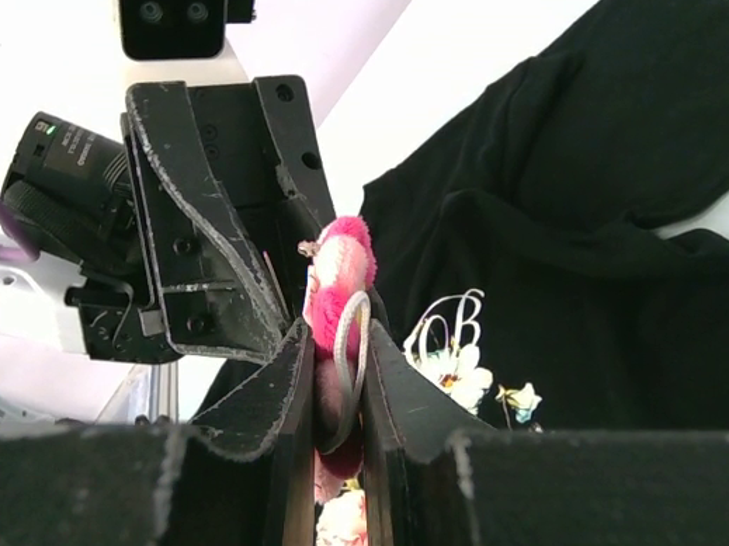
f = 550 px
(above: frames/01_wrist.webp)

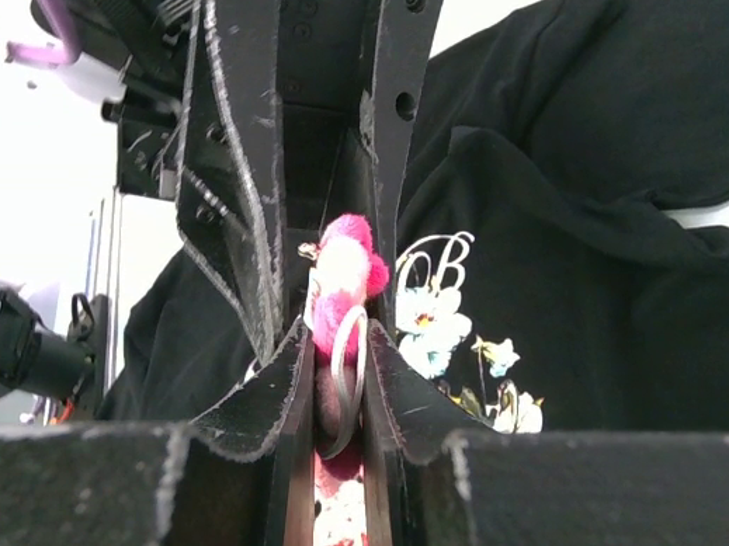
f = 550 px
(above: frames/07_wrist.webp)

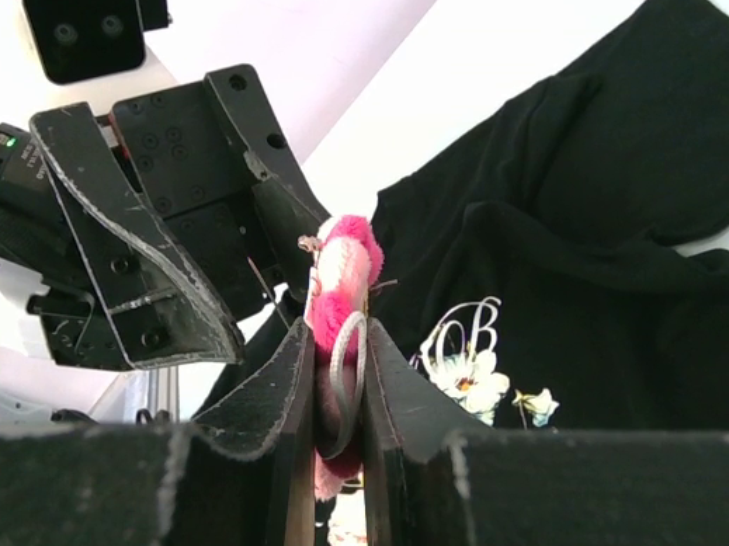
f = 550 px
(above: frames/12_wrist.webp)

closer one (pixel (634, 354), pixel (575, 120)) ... Pixel (634, 354)
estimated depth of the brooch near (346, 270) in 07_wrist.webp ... 12.7 centimeters
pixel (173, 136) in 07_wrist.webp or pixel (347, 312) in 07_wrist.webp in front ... Pixel (347, 312) in 07_wrist.webp
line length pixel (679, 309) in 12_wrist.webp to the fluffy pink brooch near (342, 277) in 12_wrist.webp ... 21.4 centimeters
